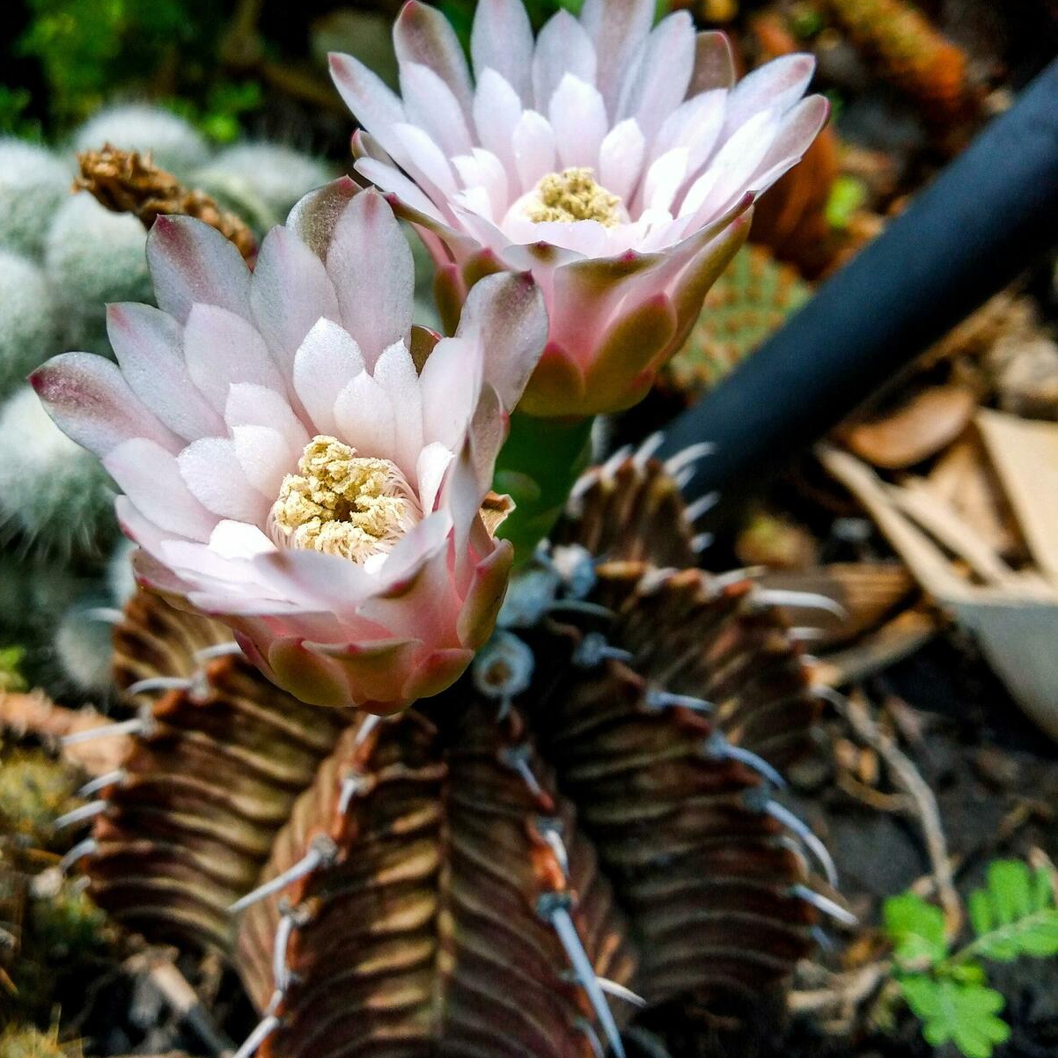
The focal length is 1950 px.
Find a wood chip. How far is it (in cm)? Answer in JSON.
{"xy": [914, 428], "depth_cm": 33.4}
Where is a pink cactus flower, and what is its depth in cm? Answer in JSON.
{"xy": [311, 449], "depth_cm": 18.4}
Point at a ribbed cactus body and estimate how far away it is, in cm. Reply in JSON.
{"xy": [482, 825], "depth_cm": 22.4}
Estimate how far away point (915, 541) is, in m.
0.318
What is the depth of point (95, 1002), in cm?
27.0
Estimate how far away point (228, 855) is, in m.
0.240
